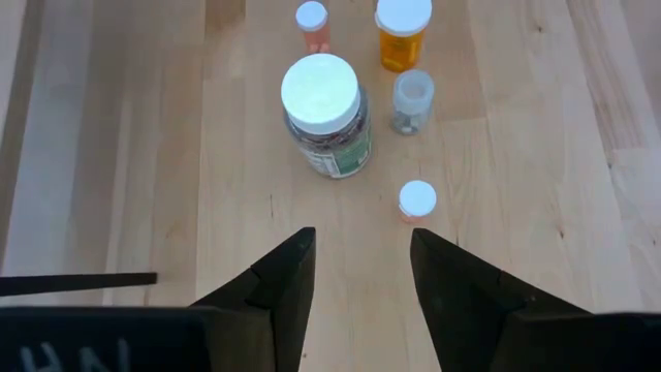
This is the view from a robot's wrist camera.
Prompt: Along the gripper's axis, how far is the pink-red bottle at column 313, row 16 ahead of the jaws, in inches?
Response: Something like 8.8 inches.

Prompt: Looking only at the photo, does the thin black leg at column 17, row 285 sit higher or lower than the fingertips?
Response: The thin black leg at column 17, row 285 is lower in the photo.

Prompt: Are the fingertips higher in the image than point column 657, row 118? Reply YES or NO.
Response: NO.

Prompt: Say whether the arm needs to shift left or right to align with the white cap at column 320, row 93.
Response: Left.

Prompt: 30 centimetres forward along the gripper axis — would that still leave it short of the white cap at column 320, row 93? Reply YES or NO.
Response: NO

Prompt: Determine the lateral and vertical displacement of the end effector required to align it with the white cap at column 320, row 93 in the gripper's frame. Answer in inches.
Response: In the gripper frame, pointing the fingers straight at the white cap at column 320, row 93 calls for a shift of 0.7 inches to the left and 1.6 inches up.

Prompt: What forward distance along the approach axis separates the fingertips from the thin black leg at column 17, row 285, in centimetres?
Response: 6.1 centimetres or so.

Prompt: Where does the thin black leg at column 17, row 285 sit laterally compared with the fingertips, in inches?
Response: 7.5 inches to the left or so.

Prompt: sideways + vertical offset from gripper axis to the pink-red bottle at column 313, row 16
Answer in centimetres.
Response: Go 2.8 centimetres to the left and 9.8 centimetres up.

